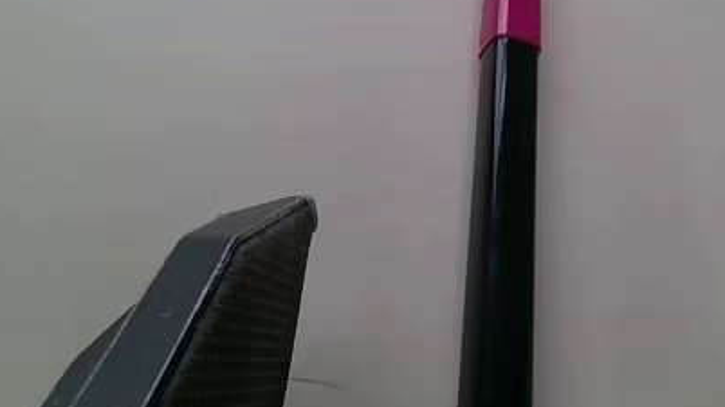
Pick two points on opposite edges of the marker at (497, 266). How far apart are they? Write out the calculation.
True span ~ 1.1 cm
Edge pixels: (467, 266), (534, 267)
Apparent span = sqrt((534 - 467)**2 + (267 - 266)**2) = 67 px
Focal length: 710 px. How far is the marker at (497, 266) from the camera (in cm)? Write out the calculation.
Distance = focal length * true span / apparent span = 710 * 1.1 / 67 = 11.7 cm
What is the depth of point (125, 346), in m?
0.061
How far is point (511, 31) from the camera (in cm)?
13.2
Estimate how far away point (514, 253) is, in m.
0.119
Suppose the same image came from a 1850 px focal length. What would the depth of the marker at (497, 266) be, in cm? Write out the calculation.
Distance = focal length * true span / apparent span = 1850 * 1.1 / 67 = 30.4 cm
